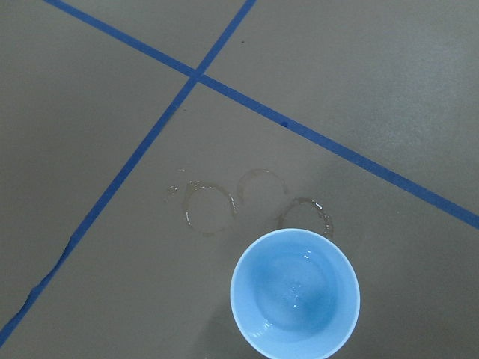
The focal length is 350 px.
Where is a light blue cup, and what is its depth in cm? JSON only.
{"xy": [295, 288], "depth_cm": 28.0}
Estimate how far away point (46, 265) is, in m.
0.318
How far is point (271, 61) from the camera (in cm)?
34.7
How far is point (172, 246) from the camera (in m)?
0.309
